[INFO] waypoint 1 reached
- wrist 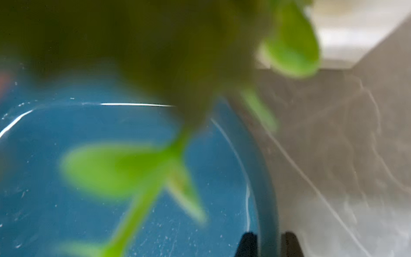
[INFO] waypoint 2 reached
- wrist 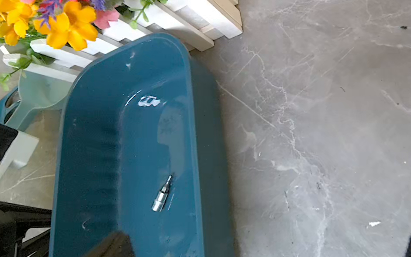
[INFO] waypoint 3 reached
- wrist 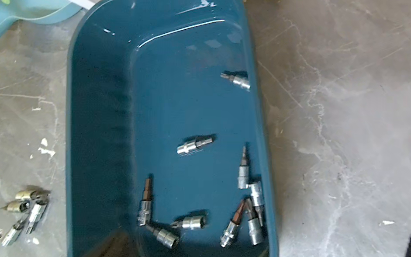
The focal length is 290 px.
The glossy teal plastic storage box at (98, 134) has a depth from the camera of 30.0 cm.
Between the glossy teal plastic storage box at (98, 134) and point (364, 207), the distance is 24.2 cm.
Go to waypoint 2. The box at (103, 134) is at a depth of 37.4 cm.
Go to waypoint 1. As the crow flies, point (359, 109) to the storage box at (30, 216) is 17.4 cm.
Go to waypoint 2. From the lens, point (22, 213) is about 35.9 cm away.
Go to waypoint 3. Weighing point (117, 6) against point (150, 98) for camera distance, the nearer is point (117, 6).
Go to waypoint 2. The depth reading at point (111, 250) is 10.2 cm.
